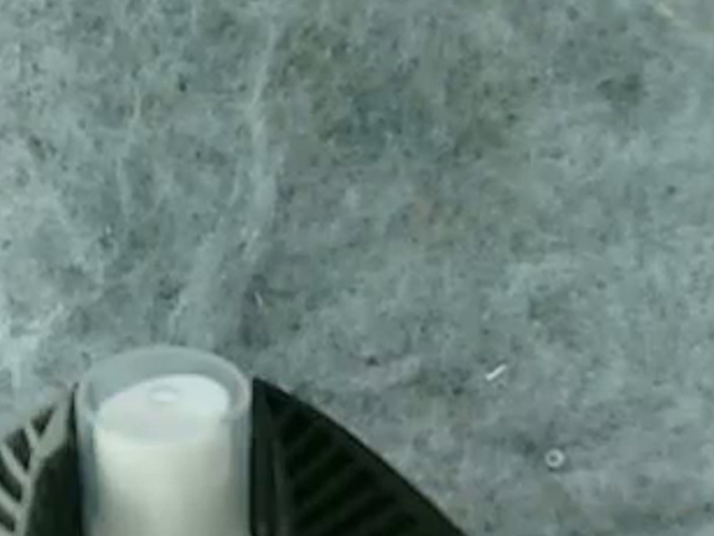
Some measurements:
So how far away from us is the point at (181,5) in this picture? Tell me briefly. 14.0cm.
What depth would a depth sensor at the camera report for the point at (390,242)? Tell me briefly. 14.8cm, roughly.
Can you measure the point at (121,186) to the point at (687,249)? Tell me briefly. Looks like 8.0cm.
What's the camera depth reading for the point at (487,165)? Answer in a sentence. The depth is 14.9cm.
Give the depth of the point at (687,249) relative to the camera. Answer in a sentence. The depth is 15.5cm.
Not the pixel distance, the real one: how far is the point at (124,395) from the point at (390,242)? Answer in a sentence. The distance is about 4.6cm.
Please tell me the depth of the point at (124,395) as seen from the camera. Answer in a sentence. The depth is 12.0cm.
Checking: how far is the point at (179,455) from my camera right now? Tell me briefly. 11.4cm from the camera.
